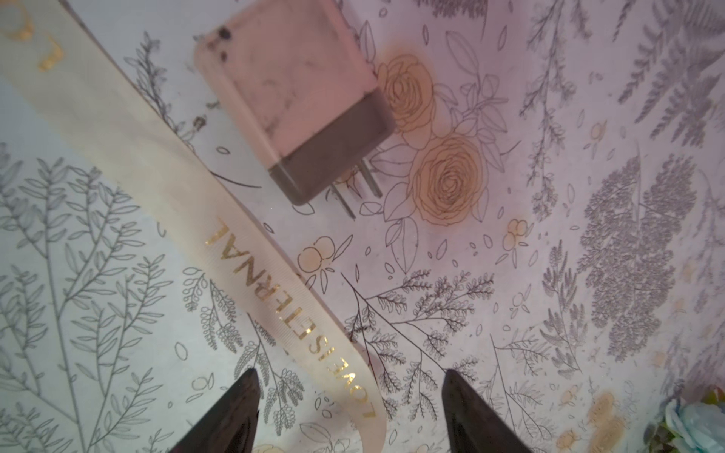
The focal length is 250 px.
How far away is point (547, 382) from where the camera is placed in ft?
0.583

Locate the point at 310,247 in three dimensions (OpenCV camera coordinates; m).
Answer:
(-0.018, 0.004, 0.107)

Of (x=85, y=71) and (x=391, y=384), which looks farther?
(x=391, y=384)

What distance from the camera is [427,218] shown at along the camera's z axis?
119 millimetres

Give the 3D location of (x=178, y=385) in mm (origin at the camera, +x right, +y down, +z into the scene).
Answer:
(-72, 58, 105)

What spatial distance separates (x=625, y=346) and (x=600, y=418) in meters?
0.064

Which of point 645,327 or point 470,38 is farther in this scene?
point 645,327

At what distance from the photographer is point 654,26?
0.130m

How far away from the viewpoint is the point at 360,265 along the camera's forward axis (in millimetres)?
115

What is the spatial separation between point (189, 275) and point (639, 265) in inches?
10.76

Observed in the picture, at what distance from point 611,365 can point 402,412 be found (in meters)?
0.181

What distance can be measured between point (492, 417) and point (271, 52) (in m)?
0.108

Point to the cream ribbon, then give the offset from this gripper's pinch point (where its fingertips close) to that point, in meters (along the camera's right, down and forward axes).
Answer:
(251,251), offset (-0.039, -0.046, 0.005)

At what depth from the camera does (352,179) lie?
4.14 inches

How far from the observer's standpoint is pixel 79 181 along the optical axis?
0.081 meters

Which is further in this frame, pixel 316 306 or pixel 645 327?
pixel 645 327

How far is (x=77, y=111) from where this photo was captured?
7.7 cm

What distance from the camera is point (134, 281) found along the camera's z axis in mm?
92
